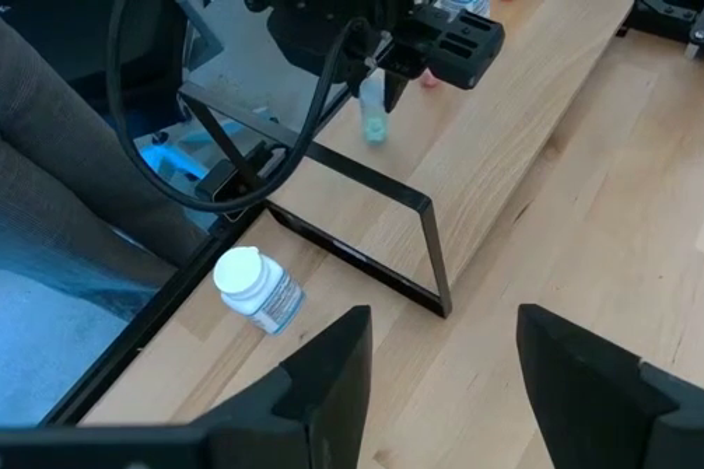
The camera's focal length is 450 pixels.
Determine whether the white cap near 238,265 is narrower than 7.4 cm.
=> yes
The small white-capped bottle near 263,294: how wide?
=> 4.8 cm
For this image, determine the depth of the white cap near 238,265.
=> 34.8 cm
